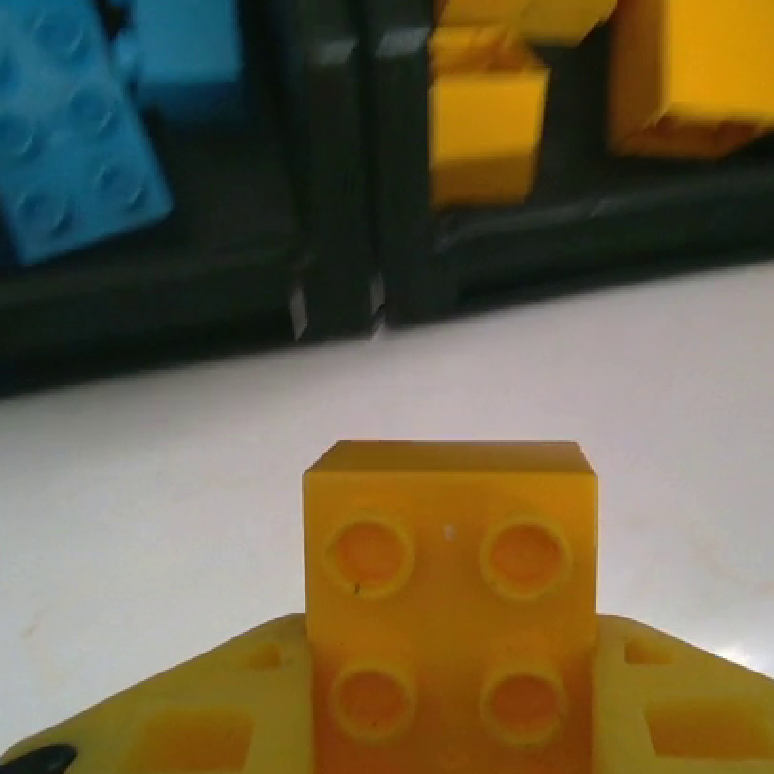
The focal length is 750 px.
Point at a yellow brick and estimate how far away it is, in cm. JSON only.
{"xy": [448, 551], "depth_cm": 7.7}
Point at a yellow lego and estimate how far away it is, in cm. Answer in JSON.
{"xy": [704, 38], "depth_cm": 16.3}
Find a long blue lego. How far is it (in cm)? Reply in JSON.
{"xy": [10, 16], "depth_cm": 14.9}
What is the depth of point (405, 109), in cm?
11.6
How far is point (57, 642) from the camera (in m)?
0.172
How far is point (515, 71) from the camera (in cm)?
16.7
